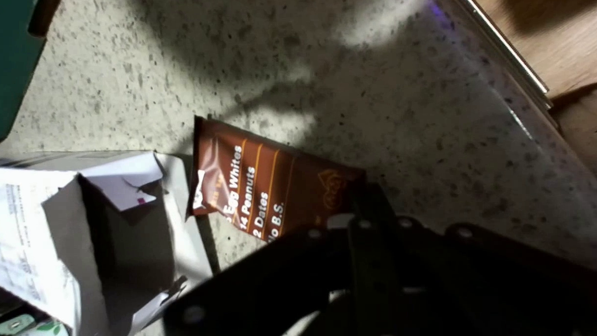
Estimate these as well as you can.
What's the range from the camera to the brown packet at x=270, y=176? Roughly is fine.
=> Approx. 182 mm
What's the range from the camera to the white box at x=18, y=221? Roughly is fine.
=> Approx. 282 mm
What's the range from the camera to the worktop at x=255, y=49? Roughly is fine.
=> Approx. 196 mm
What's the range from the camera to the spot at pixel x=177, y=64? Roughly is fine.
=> Approx. 232 mm
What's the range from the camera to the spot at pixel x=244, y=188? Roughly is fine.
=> Approx. 192 mm
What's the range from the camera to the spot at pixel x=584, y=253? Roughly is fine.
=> Approx. 140 mm
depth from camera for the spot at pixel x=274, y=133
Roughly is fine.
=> Approx. 203 mm
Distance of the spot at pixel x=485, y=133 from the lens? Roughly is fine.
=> Approx. 148 mm
